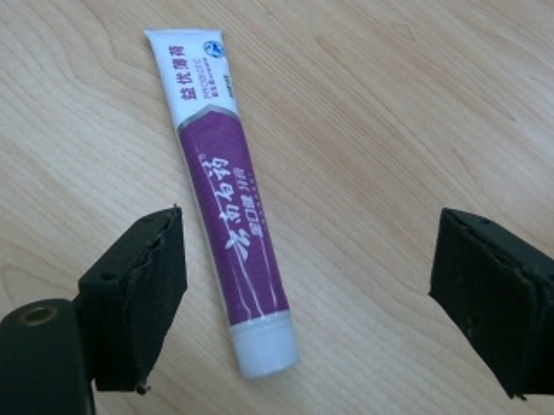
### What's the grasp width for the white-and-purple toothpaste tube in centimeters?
2.9

